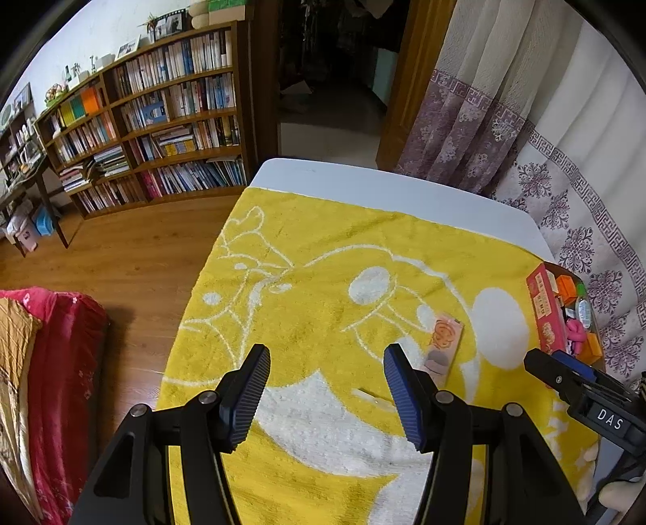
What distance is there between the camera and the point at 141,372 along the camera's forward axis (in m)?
0.838

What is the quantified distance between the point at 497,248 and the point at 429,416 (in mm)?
501

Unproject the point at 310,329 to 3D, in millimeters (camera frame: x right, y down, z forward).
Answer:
(-20, 57, 310)

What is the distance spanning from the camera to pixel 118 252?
113.6 centimetres

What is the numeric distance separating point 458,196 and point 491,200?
12.9 centimetres

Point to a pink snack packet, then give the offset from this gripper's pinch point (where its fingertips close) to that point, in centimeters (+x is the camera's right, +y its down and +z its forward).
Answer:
[441, 346], offset (15.1, 4.8, 16.6)

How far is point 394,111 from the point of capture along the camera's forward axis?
49.26 inches

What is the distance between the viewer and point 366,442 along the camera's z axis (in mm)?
236

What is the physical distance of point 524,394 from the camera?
0.265m

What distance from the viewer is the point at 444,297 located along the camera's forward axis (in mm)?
354

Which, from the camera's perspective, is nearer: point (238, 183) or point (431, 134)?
point (431, 134)

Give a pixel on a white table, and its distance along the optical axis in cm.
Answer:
[363,182], 51.1 cm

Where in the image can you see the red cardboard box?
(545,311)

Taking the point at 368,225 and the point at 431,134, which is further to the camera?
the point at 431,134

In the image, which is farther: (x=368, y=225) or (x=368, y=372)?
(x=368, y=225)

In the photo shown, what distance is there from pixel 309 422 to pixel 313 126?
97.75 inches

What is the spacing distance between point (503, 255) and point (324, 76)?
149.80 inches

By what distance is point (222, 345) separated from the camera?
285mm

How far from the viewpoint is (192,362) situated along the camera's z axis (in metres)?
0.266

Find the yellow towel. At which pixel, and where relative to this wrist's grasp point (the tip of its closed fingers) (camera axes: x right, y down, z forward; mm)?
(323,226), offset (-5, -132, 284)

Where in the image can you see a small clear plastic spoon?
[378, 401]

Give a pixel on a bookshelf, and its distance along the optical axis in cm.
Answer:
[162, 121], 93.3 cm

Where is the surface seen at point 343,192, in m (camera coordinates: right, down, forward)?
(0.035, -0.187, 0.482)
